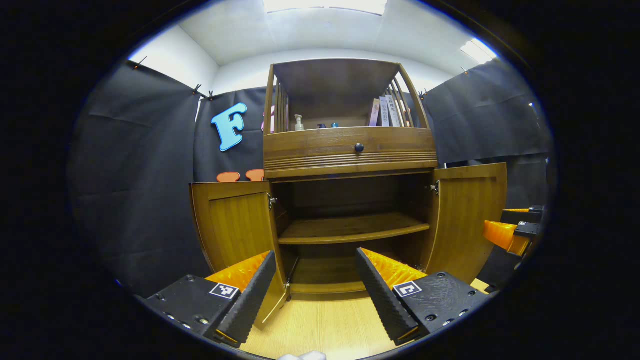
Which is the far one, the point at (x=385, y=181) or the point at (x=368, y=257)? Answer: point at (x=385, y=181)
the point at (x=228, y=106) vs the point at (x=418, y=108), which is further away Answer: point at (x=228, y=106)
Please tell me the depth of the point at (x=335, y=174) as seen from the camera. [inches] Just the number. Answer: 17.1
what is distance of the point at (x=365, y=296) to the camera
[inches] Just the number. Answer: 19.4
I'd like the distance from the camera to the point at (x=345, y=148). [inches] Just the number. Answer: 17.0
